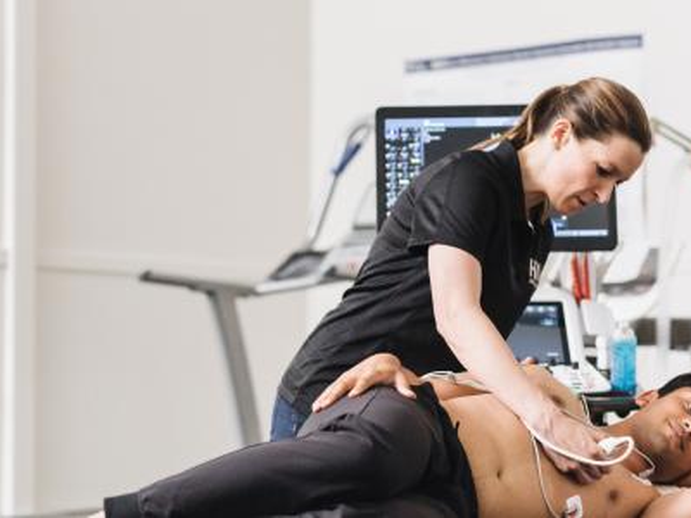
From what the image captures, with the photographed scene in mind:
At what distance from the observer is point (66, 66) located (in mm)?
4207

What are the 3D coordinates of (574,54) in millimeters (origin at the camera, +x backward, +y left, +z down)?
(-4251, -723, -647)

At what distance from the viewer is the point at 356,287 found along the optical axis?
201 centimetres

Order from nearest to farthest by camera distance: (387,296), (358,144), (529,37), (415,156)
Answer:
(387,296)
(415,156)
(358,144)
(529,37)

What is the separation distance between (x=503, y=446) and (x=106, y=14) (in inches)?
110

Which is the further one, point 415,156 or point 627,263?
point 627,263

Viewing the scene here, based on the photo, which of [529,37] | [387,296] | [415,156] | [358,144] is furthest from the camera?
[529,37]

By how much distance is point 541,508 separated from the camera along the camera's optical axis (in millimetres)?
1958

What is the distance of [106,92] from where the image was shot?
4.33 m

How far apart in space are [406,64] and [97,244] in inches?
48.0

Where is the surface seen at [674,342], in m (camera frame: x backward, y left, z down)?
(-3.92, -0.96, 0.24)

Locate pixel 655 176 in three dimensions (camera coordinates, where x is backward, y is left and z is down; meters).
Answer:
(-4.04, -0.93, -0.25)

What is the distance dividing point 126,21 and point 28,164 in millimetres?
659

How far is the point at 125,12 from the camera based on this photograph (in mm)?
4403

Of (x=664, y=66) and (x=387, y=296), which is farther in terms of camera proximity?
(x=664, y=66)

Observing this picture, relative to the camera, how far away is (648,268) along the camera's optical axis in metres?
4.02

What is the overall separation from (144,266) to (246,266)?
487mm

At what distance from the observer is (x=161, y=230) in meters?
4.49

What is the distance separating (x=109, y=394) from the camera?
4318 mm

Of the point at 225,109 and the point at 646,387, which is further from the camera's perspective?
the point at 225,109

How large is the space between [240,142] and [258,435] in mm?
1482

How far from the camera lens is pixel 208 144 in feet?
15.3

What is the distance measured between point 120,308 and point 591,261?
5.97 feet
